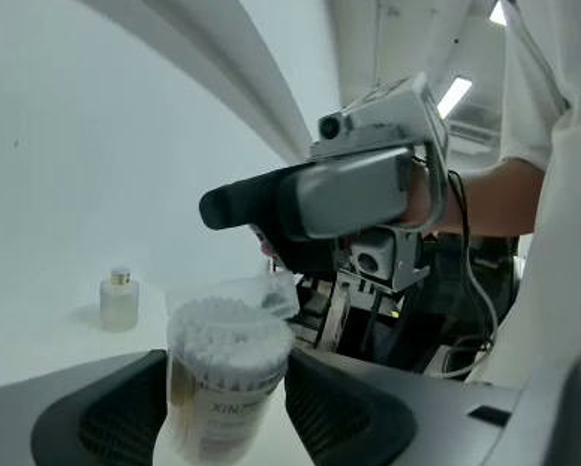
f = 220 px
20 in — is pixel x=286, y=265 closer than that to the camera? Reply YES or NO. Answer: YES
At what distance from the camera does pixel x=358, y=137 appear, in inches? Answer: About 6.4 in
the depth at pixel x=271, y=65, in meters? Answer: About 0.673 m
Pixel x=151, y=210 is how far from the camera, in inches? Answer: About 18.5 in
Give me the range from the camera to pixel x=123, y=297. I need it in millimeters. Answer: About 279 mm
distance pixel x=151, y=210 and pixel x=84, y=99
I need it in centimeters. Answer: About 28.8 cm
